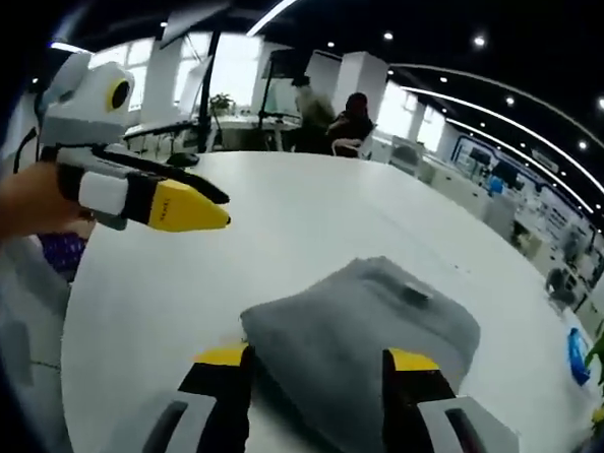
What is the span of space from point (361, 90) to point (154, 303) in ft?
13.449

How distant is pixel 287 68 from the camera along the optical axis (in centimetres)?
147.5

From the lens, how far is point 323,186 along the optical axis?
527mm

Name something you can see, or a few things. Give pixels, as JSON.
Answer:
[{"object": "towel", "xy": [370, 318]}]

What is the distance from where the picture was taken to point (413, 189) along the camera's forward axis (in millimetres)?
757

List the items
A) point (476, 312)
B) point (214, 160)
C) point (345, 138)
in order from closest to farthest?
point (476, 312) → point (214, 160) → point (345, 138)

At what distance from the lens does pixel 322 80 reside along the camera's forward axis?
363.7 cm

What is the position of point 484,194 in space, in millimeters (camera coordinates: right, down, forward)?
(1962, -411, 1700)

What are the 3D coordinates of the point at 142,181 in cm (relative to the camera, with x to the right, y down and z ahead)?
(-8.6, -2.7, 9.2)

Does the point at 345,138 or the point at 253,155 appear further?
the point at 345,138

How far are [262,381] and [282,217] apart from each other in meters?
0.255

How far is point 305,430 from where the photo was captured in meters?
0.096

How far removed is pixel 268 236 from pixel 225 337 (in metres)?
0.164

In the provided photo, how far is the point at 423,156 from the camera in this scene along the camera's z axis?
219.3 cm

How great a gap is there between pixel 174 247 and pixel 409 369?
270 mm

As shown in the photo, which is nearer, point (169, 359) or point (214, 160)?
point (169, 359)

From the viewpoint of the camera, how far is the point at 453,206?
0.716 meters

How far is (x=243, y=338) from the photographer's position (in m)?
0.157
